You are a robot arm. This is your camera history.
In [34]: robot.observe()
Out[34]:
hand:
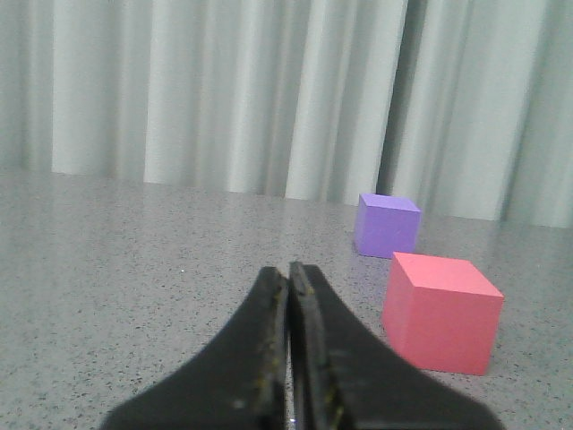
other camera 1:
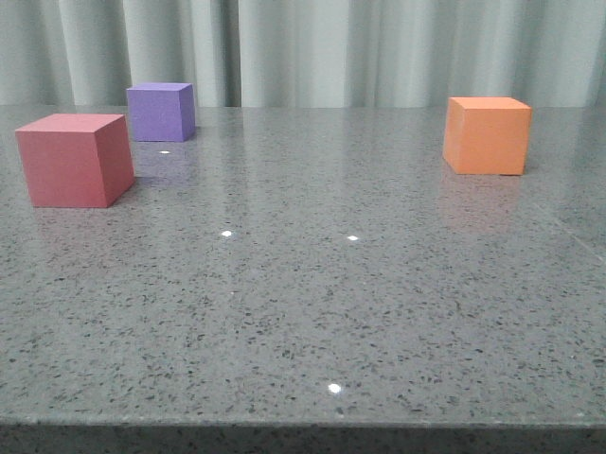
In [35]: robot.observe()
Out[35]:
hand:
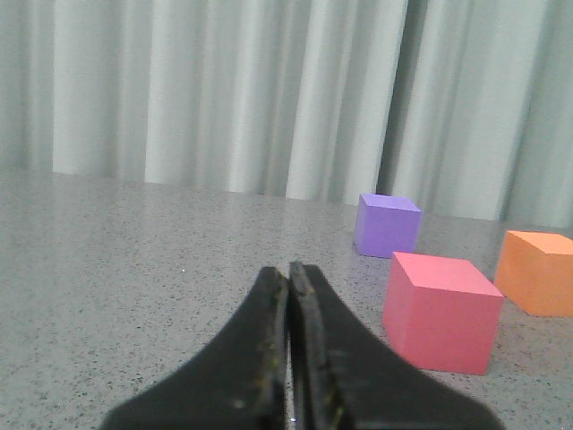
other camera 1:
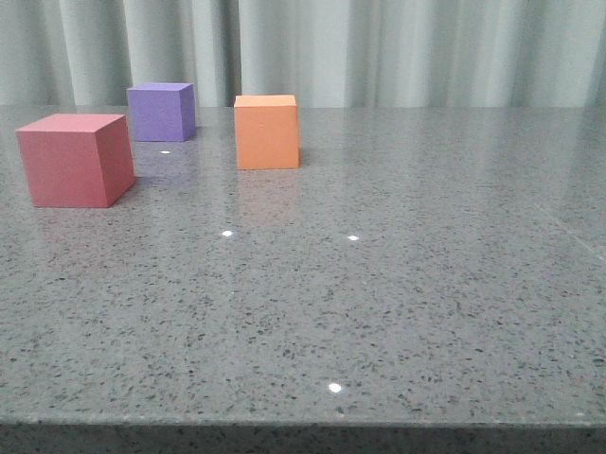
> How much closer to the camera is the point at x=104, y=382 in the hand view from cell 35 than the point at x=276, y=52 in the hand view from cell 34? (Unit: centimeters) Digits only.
44
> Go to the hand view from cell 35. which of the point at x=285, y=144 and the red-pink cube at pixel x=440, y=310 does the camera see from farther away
point at x=285, y=144
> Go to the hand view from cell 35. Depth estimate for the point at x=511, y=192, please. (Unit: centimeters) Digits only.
76
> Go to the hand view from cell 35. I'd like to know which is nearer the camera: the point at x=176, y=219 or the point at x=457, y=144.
point at x=176, y=219
